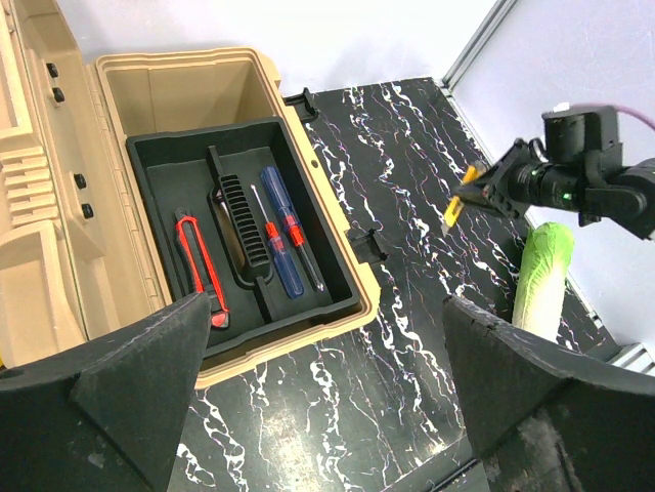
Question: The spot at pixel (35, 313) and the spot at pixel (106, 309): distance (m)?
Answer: 0.208

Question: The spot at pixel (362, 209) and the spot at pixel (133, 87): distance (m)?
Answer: 0.420

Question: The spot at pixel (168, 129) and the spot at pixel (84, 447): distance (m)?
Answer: 0.648

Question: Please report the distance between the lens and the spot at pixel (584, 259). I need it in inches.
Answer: 33.8

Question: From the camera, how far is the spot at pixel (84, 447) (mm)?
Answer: 75

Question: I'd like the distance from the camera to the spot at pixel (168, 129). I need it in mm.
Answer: 641

